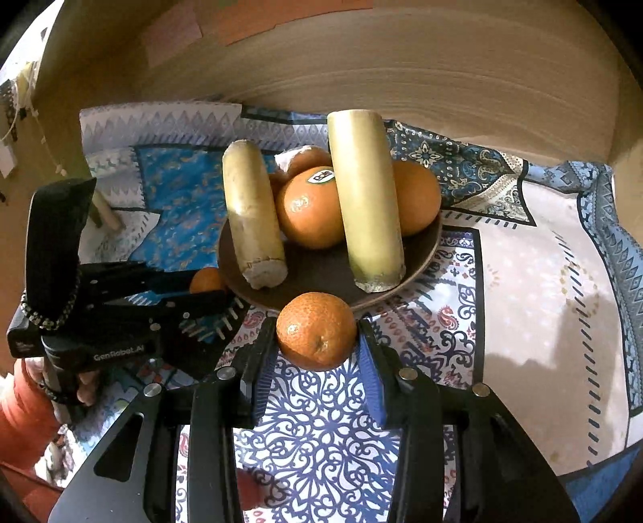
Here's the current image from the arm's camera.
Pixel (175, 149) is at a depth of 0.25 meters.
The estimated depth of pixel (238, 131) from the camera is 0.27 meters.
Comparing how far pixel (442, 266) and pixel (152, 147) are from the camera, the farther is pixel (152, 147).
Between pixel (221, 107) and pixel (320, 445), the nearer to the camera turns out to be pixel (320, 445).
The depth of pixel (337, 452) is 0.10 meters.
